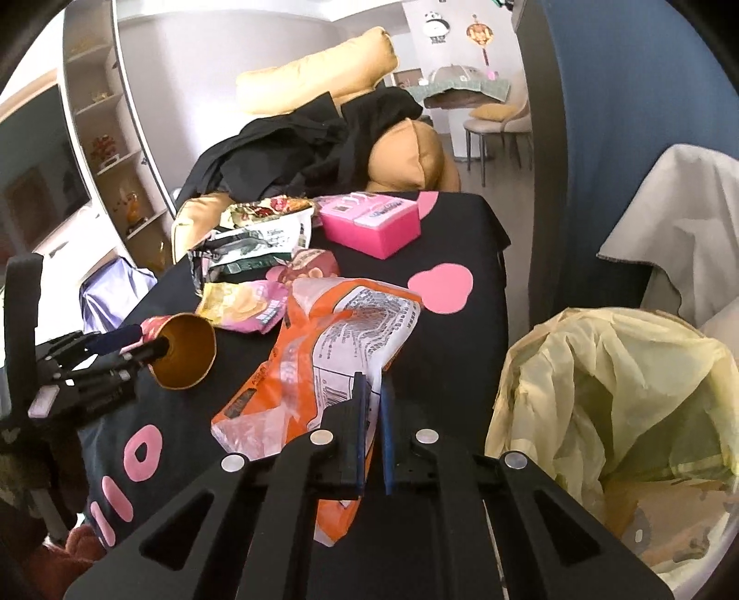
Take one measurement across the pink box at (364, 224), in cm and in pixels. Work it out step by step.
Actual size ≈ 12.5 cm
Edge pixels: (321, 219), (420, 231)
Size in the image = √((420 - 321)² + (231 - 219)²) = 100 px
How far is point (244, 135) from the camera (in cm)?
57.7
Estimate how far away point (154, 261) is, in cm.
150.3
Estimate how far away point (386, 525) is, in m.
0.12
